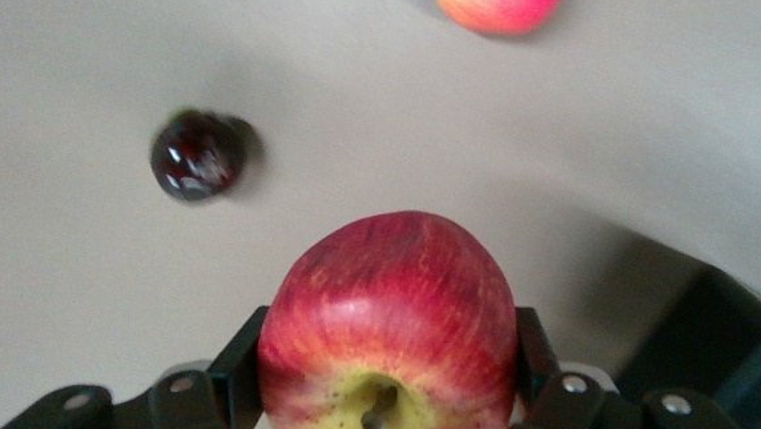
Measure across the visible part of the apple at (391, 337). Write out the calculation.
Actual size: about 6.5 cm
Edges: (260, 337), (516, 337)
Apparent size = 516 - 260 = 256 px
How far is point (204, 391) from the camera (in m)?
0.11
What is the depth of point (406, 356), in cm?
11.8
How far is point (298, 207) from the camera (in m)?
0.38
